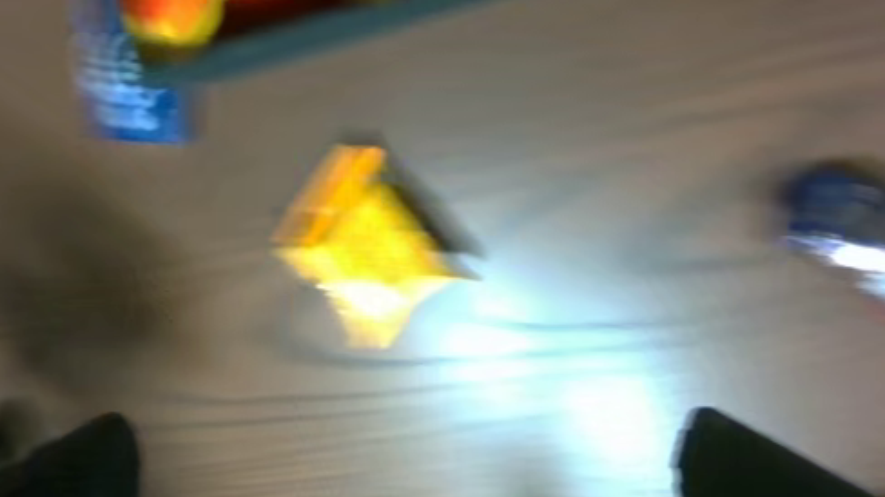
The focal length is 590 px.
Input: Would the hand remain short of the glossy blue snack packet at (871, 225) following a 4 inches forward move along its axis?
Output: yes
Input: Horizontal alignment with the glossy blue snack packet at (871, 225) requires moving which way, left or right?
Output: right
